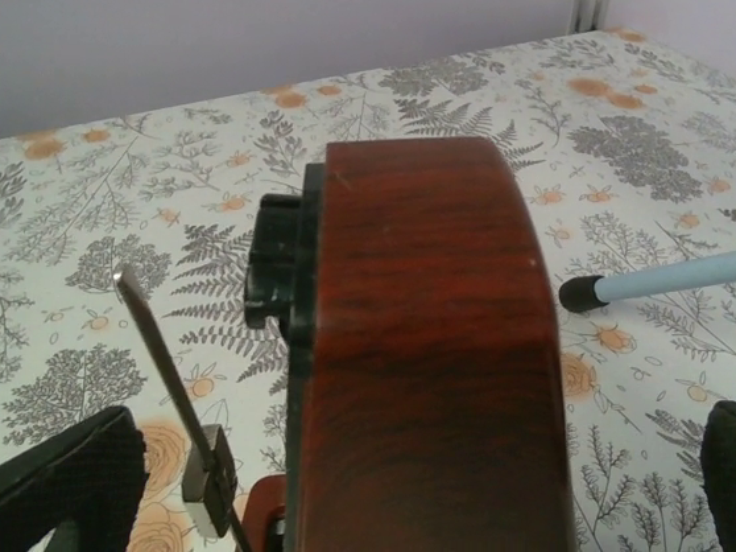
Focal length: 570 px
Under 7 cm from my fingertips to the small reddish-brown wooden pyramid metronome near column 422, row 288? Yes.
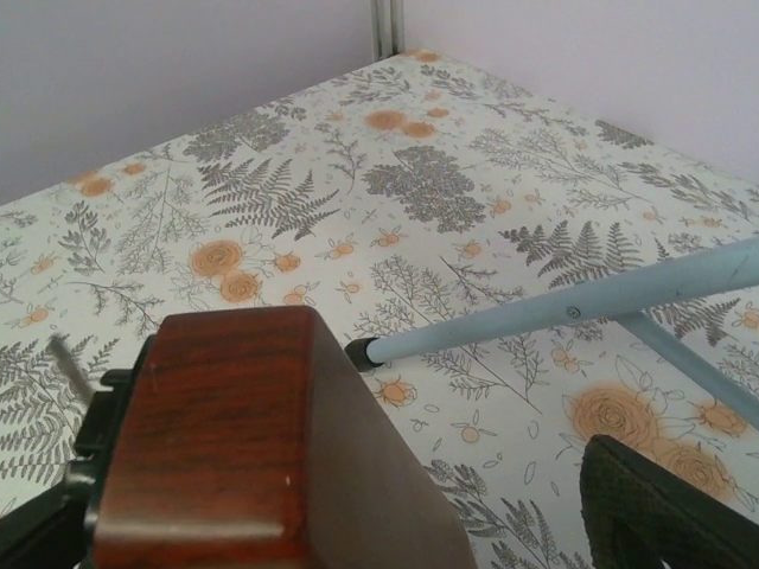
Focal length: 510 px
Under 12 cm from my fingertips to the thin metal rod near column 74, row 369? No.
